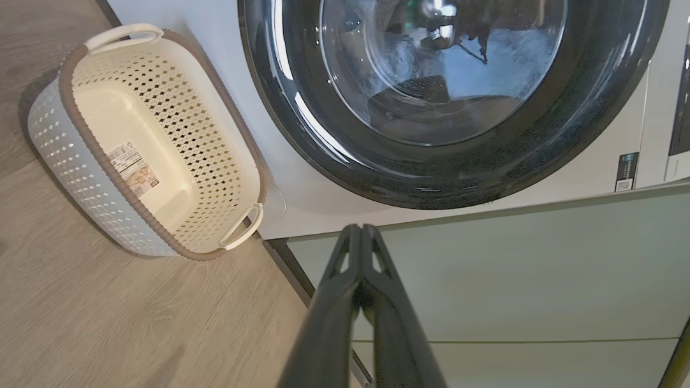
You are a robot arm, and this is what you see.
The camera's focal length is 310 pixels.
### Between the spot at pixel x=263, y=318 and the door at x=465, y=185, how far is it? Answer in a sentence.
The spot at pixel x=263, y=318 lies at a distance from the door at x=465, y=185 of about 21.4 inches.

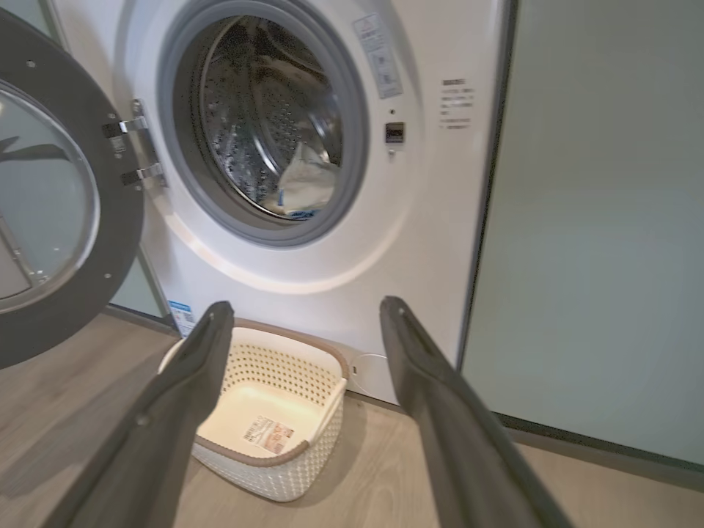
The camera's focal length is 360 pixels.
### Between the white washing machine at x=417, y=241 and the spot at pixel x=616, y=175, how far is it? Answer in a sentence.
The white washing machine at x=417, y=241 lies at a distance from the spot at pixel x=616, y=175 of about 7.8 inches.

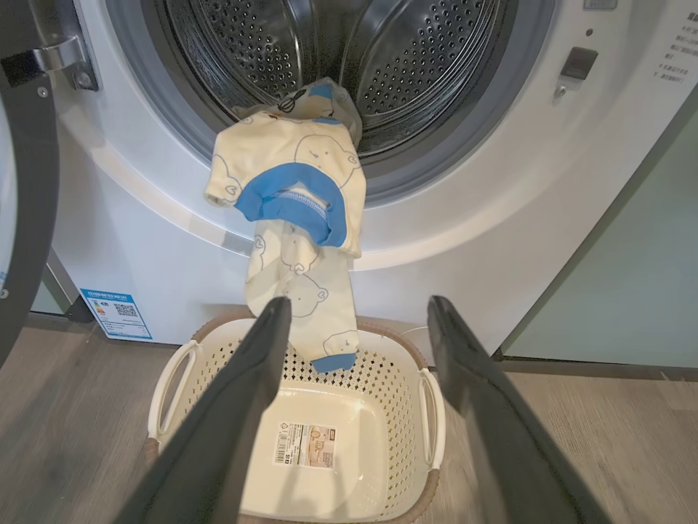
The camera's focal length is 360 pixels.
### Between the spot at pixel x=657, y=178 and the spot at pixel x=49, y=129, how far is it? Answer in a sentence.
The spot at pixel x=657, y=178 lies at a distance from the spot at pixel x=49, y=129 of about 20.9 inches.

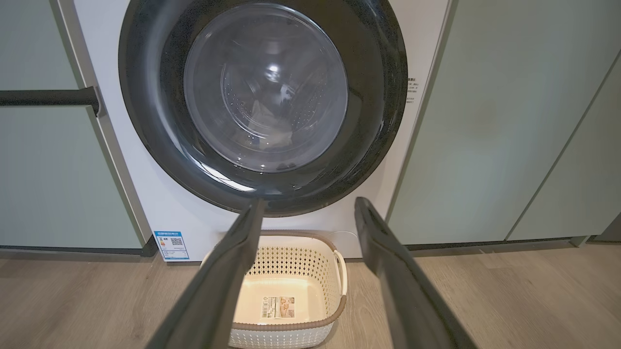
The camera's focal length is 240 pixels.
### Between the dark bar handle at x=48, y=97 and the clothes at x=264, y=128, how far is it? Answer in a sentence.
The dark bar handle at x=48, y=97 lies at a distance from the clothes at x=264, y=128 of about 15.9 inches.

